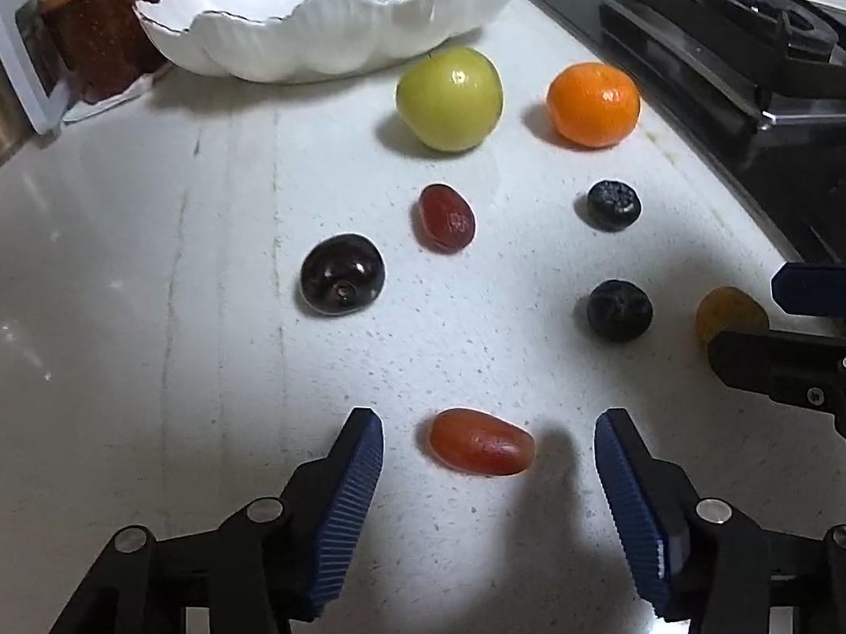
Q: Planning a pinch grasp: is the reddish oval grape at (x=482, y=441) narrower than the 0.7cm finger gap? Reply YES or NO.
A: NO
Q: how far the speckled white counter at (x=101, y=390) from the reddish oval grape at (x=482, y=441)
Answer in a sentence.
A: The speckled white counter at (x=101, y=390) and the reddish oval grape at (x=482, y=441) are 14.8cm apart.
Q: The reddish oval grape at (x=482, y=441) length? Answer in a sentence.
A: Measured along its longest side, the reddish oval grape at (x=482, y=441) is about 3.1cm.
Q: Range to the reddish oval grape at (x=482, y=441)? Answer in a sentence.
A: The reddish oval grape at (x=482, y=441) lies at roughly 12.7cm from the camera.
